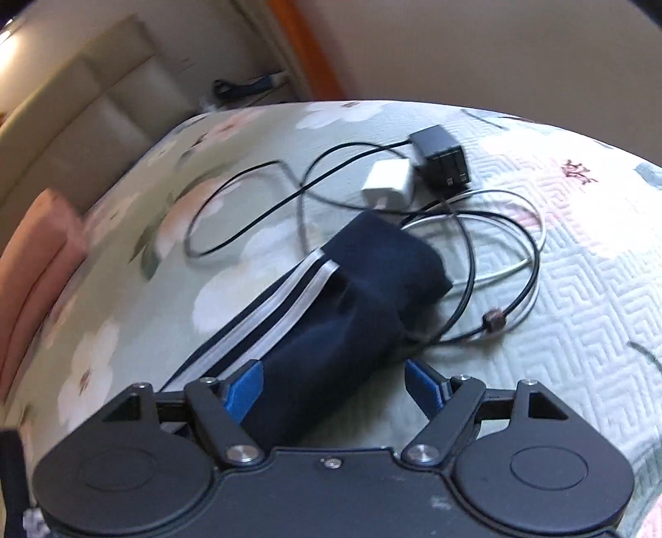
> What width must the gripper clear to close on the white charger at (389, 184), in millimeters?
46 millimeters
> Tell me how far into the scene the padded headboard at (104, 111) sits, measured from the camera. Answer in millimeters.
803 millimeters
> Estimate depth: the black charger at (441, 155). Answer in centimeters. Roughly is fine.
23 centimeters
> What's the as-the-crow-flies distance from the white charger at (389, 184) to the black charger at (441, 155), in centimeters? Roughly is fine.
5 centimeters
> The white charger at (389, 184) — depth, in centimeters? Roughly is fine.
26 centimeters
